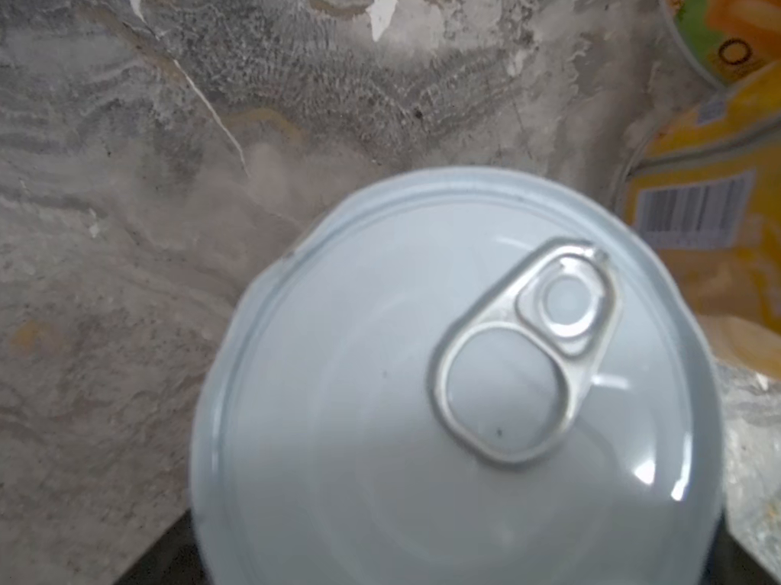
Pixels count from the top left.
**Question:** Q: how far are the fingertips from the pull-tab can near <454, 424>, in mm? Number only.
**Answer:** 32

